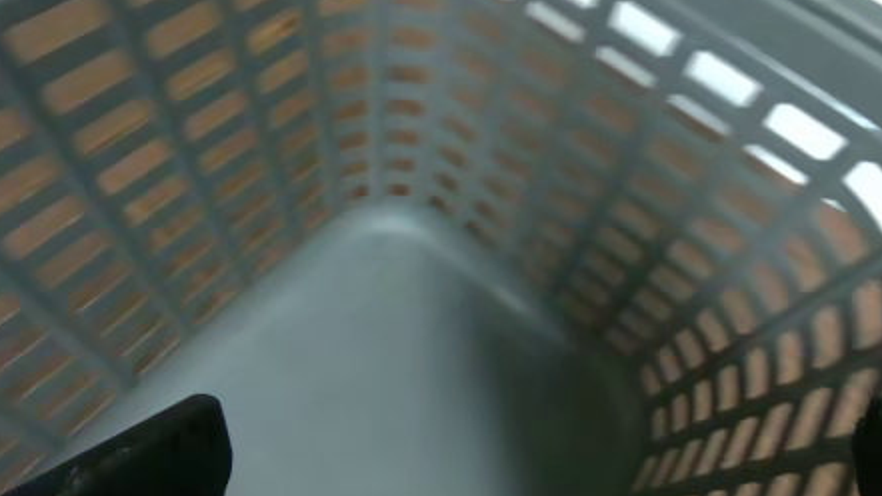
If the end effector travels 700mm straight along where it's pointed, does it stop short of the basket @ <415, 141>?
No
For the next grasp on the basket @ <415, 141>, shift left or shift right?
Left, no doubt.
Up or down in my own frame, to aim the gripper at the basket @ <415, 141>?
The gripper should go down.
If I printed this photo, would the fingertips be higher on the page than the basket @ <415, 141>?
No.
